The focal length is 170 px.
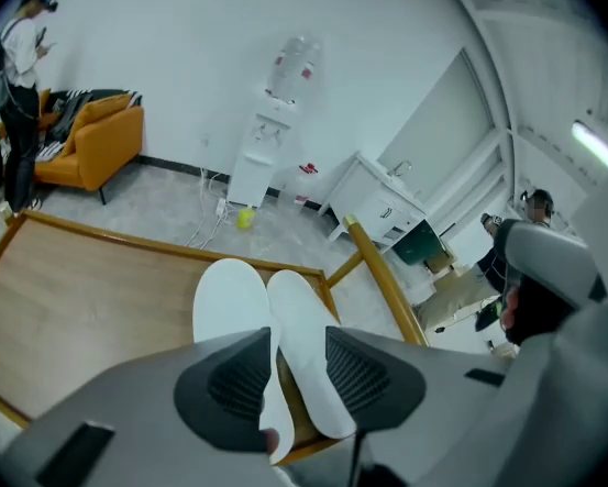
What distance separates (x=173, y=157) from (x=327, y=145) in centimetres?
136.0

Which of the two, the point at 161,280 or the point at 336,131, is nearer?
the point at 161,280

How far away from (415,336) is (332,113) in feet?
5.021

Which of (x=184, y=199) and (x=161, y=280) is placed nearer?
(x=161, y=280)

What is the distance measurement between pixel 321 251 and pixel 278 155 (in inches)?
34.14

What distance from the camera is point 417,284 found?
2.056 m

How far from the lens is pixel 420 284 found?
82.83 inches

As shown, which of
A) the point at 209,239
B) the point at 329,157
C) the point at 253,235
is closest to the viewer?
the point at 209,239

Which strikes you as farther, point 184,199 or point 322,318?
point 184,199

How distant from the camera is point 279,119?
907mm

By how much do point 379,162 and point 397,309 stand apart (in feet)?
6.082

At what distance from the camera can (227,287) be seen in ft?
0.713

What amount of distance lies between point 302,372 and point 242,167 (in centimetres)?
123.9

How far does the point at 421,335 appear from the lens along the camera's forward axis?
0.169 metres

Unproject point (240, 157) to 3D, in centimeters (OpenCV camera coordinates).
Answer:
(-43.7, -59.9, 103.0)

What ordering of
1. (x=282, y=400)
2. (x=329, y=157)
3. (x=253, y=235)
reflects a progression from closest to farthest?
(x=282, y=400)
(x=253, y=235)
(x=329, y=157)

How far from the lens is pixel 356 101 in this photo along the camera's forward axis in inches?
42.95

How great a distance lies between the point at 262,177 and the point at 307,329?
1210mm

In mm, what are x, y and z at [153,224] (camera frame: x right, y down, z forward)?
(-951, -125, 820)

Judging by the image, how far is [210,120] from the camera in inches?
39.08

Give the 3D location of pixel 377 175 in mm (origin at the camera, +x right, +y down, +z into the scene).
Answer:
(601, -556, 1241)

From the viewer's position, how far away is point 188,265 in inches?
8.55

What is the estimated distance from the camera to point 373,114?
118.7 centimetres
